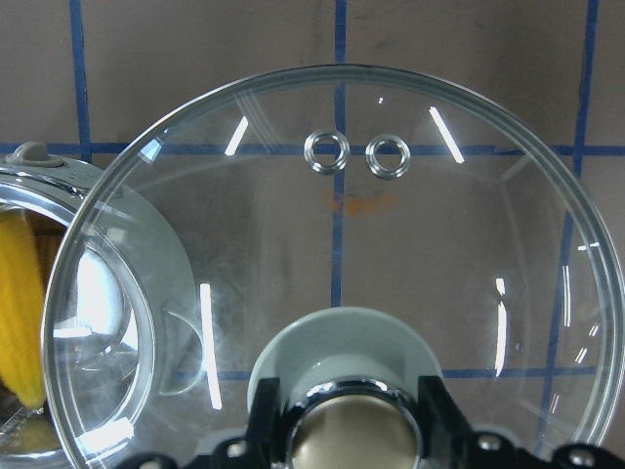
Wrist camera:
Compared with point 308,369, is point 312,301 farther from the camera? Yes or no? yes
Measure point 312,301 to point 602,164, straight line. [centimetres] 32.0 centimetres
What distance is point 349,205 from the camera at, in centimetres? 43.5 centimetres
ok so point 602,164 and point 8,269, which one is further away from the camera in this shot point 602,164
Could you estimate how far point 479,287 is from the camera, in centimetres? 44.3 centimetres
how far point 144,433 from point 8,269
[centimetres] 17.8 centimetres
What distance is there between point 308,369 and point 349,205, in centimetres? 29.3 centimetres
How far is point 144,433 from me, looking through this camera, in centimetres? 28.6 centimetres
